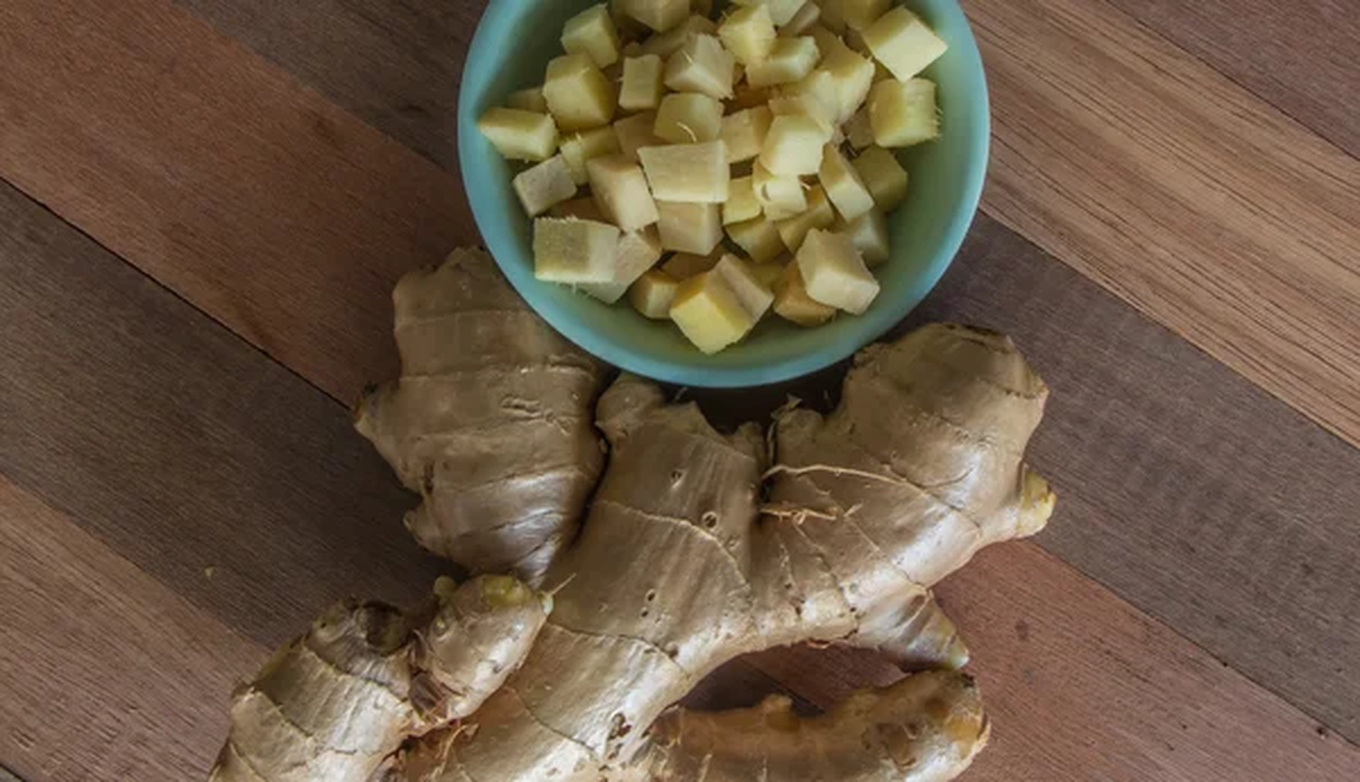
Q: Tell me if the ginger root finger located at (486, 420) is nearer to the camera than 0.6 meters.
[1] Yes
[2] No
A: [1] Yes
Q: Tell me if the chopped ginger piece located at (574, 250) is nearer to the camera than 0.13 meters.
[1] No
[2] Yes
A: [1] No
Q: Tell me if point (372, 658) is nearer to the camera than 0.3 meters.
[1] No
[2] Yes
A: [2] Yes
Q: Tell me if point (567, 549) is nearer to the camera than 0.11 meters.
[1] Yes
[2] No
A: [2] No
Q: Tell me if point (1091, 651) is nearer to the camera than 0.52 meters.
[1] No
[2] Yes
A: [2] Yes
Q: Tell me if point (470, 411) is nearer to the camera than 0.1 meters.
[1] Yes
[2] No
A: [2] No
